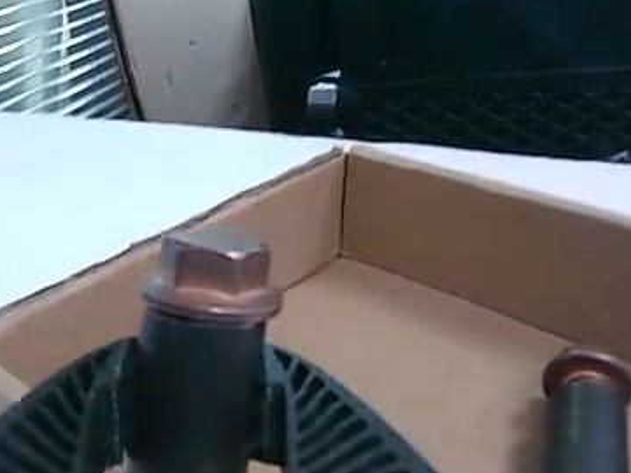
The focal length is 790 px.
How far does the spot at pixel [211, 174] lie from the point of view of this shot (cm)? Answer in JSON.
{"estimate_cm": 35.8}
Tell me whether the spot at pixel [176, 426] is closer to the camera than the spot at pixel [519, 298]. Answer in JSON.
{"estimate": true}
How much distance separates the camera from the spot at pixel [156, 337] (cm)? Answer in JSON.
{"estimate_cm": 11.1}
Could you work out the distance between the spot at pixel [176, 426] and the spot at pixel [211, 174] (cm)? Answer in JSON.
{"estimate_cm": 25.3}
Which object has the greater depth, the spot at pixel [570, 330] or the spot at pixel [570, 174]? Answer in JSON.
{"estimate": "spot at pixel [570, 174]"}
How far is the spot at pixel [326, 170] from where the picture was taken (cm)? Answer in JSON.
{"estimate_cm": 25.2}
